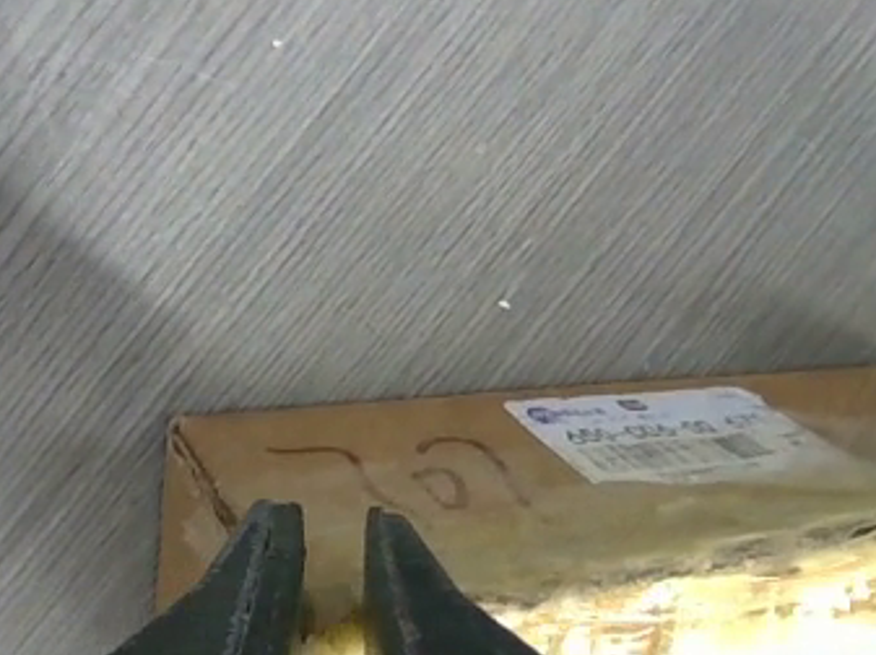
Scanning the photo from its right edge to its left, does the centre come before or after the box at (762, 523)? Answer: after
Which edge of the photo, right or left, is the box at (762, 523) nearer to? Answer: right
